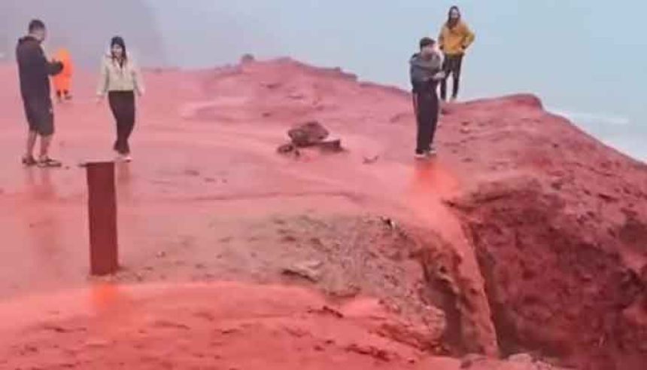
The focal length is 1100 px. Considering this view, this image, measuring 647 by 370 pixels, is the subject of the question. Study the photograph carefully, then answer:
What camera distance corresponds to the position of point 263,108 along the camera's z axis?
60.6ft

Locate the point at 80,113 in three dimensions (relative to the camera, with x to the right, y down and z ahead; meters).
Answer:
(-3.88, -1.14, 17.50)

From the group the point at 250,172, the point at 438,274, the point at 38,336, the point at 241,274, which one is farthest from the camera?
the point at 250,172

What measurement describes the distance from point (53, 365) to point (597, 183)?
8.80 metres

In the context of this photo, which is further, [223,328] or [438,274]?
[438,274]

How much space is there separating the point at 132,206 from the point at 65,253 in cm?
175

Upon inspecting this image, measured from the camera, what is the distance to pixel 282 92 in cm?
2052

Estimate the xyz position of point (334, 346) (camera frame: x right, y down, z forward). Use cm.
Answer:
(7, 106, 721)

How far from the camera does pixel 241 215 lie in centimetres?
1005

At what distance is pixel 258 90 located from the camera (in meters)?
20.8

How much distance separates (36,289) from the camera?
7.84 meters

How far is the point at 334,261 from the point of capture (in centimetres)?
891

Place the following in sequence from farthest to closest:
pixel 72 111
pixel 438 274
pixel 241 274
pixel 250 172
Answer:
pixel 72 111 > pixel 250 172 > pixel 438 274 > pixel 241 274

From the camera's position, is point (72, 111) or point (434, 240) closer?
point (434, 240)

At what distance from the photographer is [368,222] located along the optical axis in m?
10.2

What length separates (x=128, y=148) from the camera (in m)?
13.0

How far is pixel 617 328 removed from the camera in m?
13.1

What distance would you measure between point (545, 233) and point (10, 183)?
5.96m

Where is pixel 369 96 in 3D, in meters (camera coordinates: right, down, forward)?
(0.87, -1.66, 20.58)

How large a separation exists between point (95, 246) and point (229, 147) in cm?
644

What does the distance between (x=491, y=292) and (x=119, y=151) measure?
15.1 ft

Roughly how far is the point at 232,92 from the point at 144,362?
1451 centimetres
